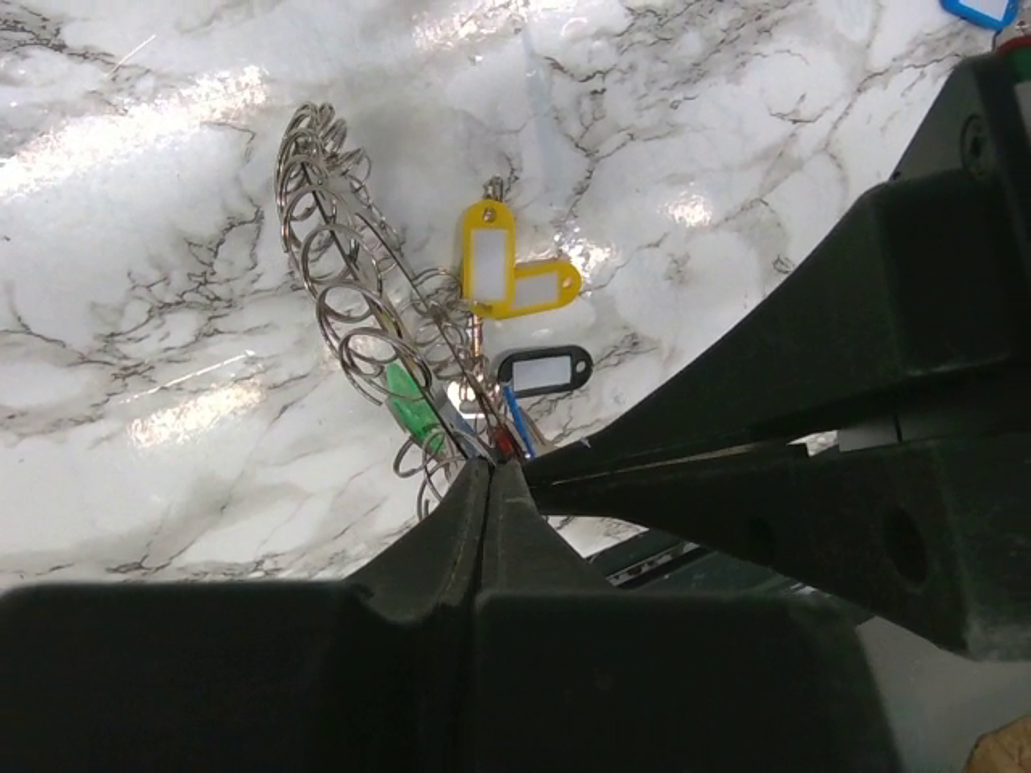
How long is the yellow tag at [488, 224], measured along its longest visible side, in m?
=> 0.048
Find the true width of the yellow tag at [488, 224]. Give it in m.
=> 0.022
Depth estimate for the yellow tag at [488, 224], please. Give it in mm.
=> 266
